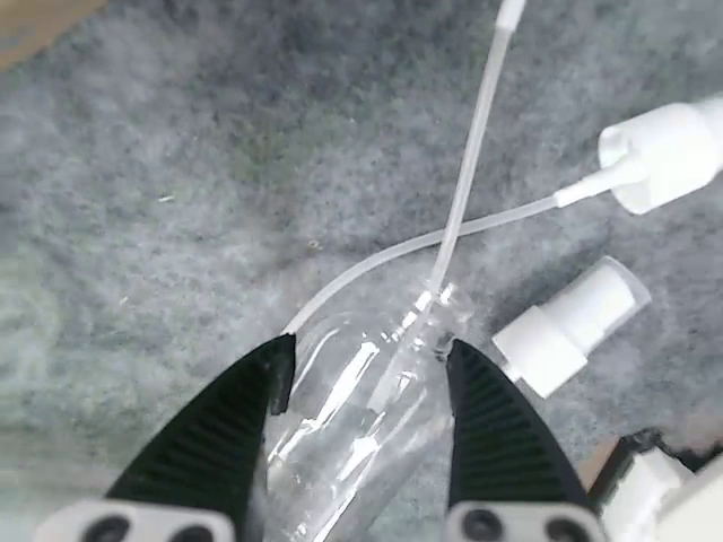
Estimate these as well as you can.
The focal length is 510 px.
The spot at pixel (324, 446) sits 17.5 cm from the camera.
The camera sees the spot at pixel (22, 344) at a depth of 14.5 cm.
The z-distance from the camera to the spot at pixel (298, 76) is 12.4 cm.
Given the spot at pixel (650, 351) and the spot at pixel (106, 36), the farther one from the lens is the spot at pixel (650, 351).
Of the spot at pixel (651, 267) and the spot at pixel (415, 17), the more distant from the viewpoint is the spot at pixel (651, 267).
